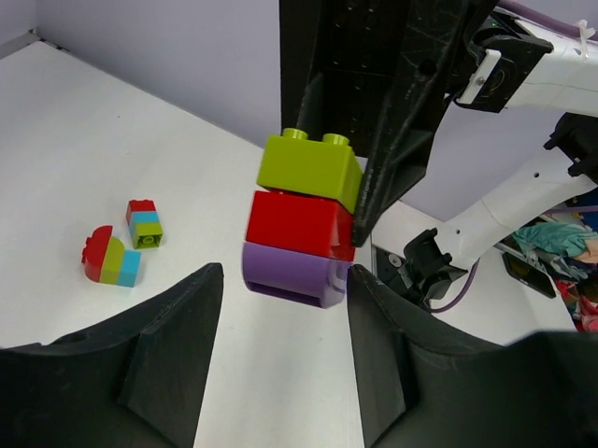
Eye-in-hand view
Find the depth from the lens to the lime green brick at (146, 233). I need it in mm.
about 457 millimeters
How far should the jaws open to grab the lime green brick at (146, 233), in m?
about 0.038 meters
